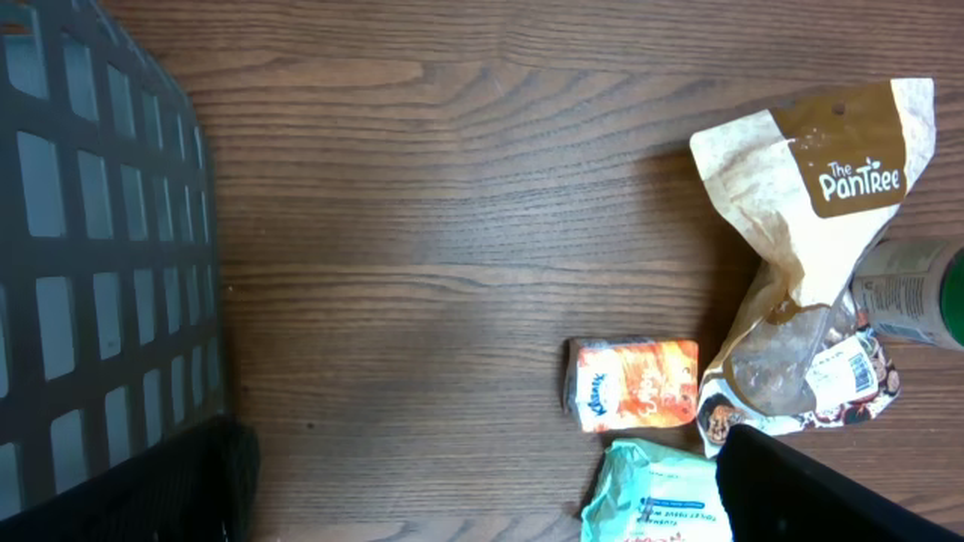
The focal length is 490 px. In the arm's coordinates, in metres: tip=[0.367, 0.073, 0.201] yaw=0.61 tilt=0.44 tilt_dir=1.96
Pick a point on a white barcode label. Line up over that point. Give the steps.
White barcode label: at (841, 378)
Spot straight below the gripper: (445, 318)
Offset right in the picture ~ 0.247 m
Offset up in the picture ~ -0.035 m
Picture right, in the arm's axes = (cos(yaw), sin(yaw)) = (cos(0.61), sin(0.61)) = (0.820, 0.573)
Picture up, in the arm's axes = (-sin(yaw), cos(yaw)) = (-0.573, 0.820)
Move = offset right * picture right + offset up * picture up = 0.247 * (0.820, 0.573) + (-0.035) * (-0.573, 0.820) = (0.223, 0.113) m
Target = tip + move = (0.367, 0.073) + (0.223, 0.113) = (0.590, 0.186) m
Distance to move = sqrt(0.223**2 + 0.113**2) = 0.250 m
Lined up to begin with (within 0.02 m)? 0.250 >= 0.02, so no
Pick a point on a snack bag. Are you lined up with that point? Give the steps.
Snack bag: at (630, 375)
Spot straight below the gripper: (445, 318)
Offset right in the picture ~ 0.109 m
Offset up in the picture ~ -0.031 m
Picture right, in the arm's axes = (cos(yaw), sin(yaw)) = (cos(0.61), sin(0.61)) = (0.820, 0.573)
Picture up, in the arm's axes = (-sin(yaw), cos(yaw)) = (-0.573, 0.820)
Move = offset right * picture right + offset up * picture up = 0.109 * (0.820, 0.573) + (-0.031) * (-0.573, 0.820) = (0.107, 0.037) m
Target = tip + move = (0.367, 0.073) + (0.107, 0.037) = (0.474, 0.110) m
Distance to move = sqrt(0.107**2 + 0.037**2) = 0.113 m
Lined up (within 0.02 m)? 0.113 >= 0.02, so no
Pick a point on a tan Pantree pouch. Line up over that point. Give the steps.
Tan Pantree pouch: at (811, 166)
Spot straight below the gripper: (445, 318)
Offset right in the picture ~ 0.182 m
Offset up in the picture ~ 0.086 m
Picture right, in the arm's axes = (cos(yaw), sin(yaw)) = (cos(0.61), sin(0.61)) = (0.820, 0.573)
Picture up, in the arm's axes = (-sin(yaw), cos(yaw)) = (-0.573, 0.820)
Move = offset right * picture right + offset up * picture up = 0.182 * (0.820, 0.573) + 0.086 * (-0.573, 0.820) = (0.100, 0.175) m
Target = tip + move = (0.367, 0.073) + (0.100, 0.175) = (0.467, 0.248) m
Distance to move = sqrt(0.100**2 + 0.175**2) = 0.202 m
Lined up to begin with (within 0.02 m)? 0.202 >= 0.02, so no
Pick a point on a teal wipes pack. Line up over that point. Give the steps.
Teal wipes pack: at (654, 505)
Spot straight below the gripper: (445, 318)
Offset right in the picture ~ 0.127 m
Offset up in the picture ~ -0.110 m
Picture right, in the arm's axes = (cos(yaw), sin(yaw)) = (cos(0.61), sin(0.61)) = (0.820, 0.573)
Picture up, in the arm's axes = (-sin(yaw), cos(yaw)) = (-0.573, 0.820)
Move = offset right * picture right + offset up * picture up = 0.127 * (0.820, 0.573) + (-0.110) * (-0.573, 0.820) = (0.167, -0.017) m
Target = tip + move = (0.367, 0.073) + (0.167, -0.017) = (0.534, 0.056) m
Distance to move = sqrt(0.167**2 + (-0.017)**2) = 0.168 m
Lined up to begin with (within 0.02 m)? 0.168 >= 0.02, so no
